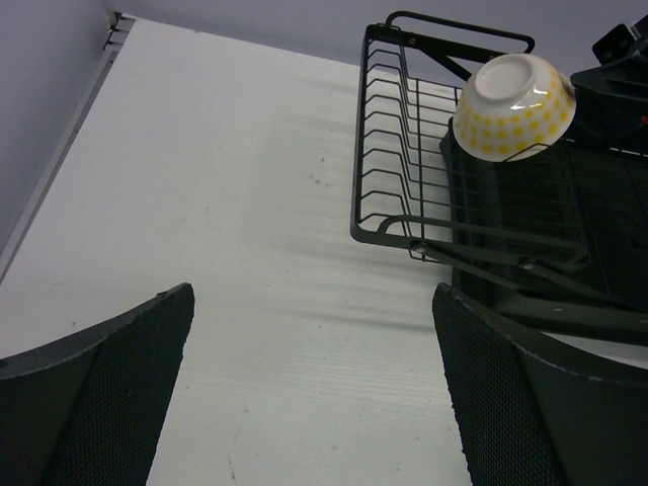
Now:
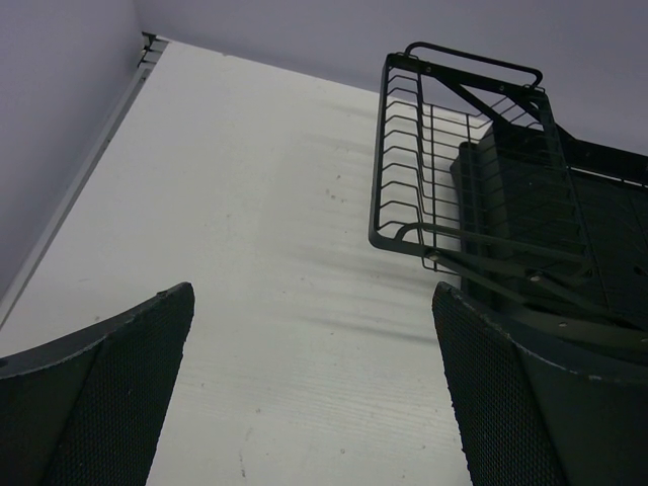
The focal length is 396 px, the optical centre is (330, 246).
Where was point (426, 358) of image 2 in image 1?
[418, 347]
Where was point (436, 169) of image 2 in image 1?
[424, 150]
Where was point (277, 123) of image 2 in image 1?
[256, 104]
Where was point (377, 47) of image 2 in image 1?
[358, 17]
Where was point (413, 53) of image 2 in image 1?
[395, 23]
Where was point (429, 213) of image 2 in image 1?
[416, 198]
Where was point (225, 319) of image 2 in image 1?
[208, 317]
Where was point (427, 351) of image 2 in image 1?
[419, 340]
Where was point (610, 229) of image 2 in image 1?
[606, 203]
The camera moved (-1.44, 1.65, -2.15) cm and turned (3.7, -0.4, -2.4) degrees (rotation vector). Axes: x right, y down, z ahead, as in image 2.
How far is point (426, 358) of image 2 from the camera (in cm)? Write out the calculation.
Same point in image 1: (418, 347)
Lens distortion: small
With the camera's turn undone = (418, 347) rotated by (-3.7, 0.4, 2.4) degrees = (418, 379)
Shift in y = 379 - 358 = 21 px
Pixels from centre = 379 - 246 = 133 px
Depth = (focal length · move down - pixels from centre · move ahead) / shift = (396 · 1.65 - 133 · (-2.15)) / 21 = (653.4 - (-285.95)) / 21 = 939.35 / 21 = 44.7 cm
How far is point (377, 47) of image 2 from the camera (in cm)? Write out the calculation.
Same point in image 1: (358, 17)
Lens distortion: small
With the camera's turn undone = (358, 17) rotated by (-3.7, 0.4, 2.4) degrees = (369, 51)
Shift in x = 369 - 377 = -8 px, too small to triangulate
Depth by eye ≈ 62.6 cm
